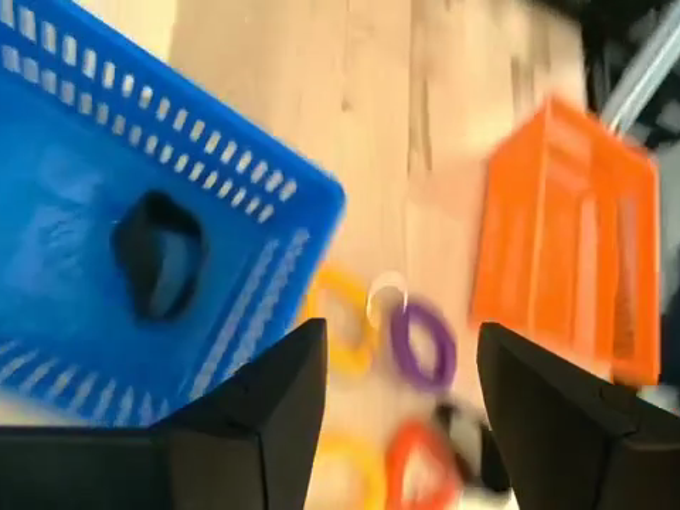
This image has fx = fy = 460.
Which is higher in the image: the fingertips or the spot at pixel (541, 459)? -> the fingertips
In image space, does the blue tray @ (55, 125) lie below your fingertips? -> no
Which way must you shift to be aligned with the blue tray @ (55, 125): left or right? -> left
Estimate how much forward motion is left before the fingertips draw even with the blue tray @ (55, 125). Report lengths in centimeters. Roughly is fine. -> 14 cm
